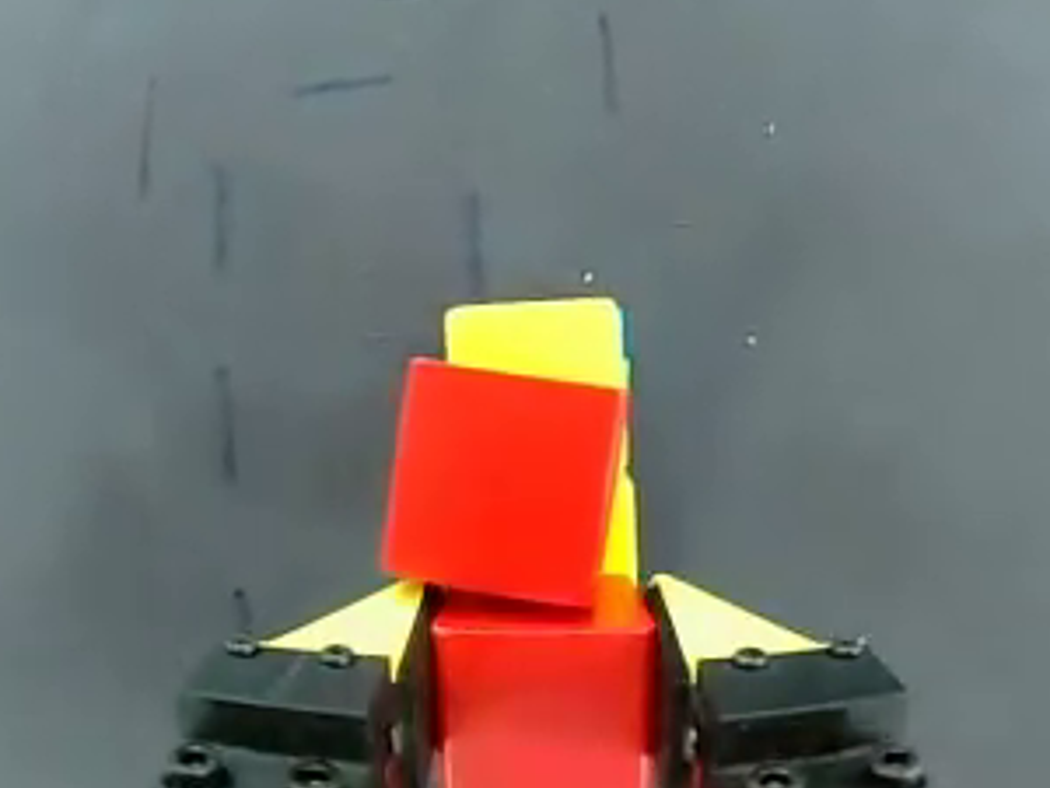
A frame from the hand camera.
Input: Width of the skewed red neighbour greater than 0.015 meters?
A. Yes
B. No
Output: A
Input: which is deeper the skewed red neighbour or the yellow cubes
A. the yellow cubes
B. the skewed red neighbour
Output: A
